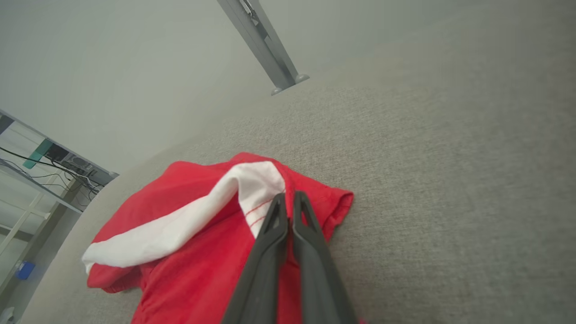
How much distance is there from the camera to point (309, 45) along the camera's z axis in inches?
20.45

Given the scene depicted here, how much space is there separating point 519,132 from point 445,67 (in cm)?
8.5

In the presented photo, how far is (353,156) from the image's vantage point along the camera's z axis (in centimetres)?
16.1

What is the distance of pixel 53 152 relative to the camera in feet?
3.620

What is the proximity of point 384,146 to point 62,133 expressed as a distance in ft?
3.836

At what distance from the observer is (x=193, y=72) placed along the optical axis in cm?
59.3

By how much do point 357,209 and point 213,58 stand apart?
1.844 ft

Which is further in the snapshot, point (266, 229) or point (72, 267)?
point (72, 267)

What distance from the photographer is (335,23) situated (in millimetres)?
476

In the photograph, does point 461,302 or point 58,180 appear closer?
point 461,302

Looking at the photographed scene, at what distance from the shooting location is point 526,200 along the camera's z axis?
0.097m

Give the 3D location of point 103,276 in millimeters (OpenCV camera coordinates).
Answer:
(-148, 93, 173)

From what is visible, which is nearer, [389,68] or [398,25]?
[389,68]

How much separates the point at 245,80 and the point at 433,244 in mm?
588

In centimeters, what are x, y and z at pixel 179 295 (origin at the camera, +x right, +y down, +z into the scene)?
(-5.8, 7.2, 11.7)

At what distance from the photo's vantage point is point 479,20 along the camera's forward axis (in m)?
0.195

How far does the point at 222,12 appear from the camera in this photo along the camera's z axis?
47.7cm

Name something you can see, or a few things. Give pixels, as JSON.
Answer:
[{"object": "white band", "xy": [256, 189]}]
